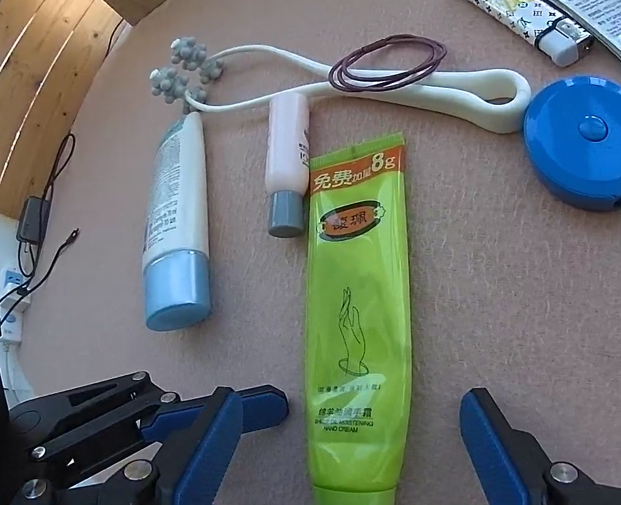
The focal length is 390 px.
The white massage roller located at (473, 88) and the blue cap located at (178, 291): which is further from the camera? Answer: The blue cap.
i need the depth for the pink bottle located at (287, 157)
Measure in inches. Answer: It's roughly 7 in from the lens.
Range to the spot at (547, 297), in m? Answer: That's 0.10 m.
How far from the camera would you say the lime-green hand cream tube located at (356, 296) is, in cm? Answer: The camera is 13 cm from the lime-green hand cream tube located at (356, 296).
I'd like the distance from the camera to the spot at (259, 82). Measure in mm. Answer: It's 228 mm away.
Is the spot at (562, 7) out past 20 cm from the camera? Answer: No.
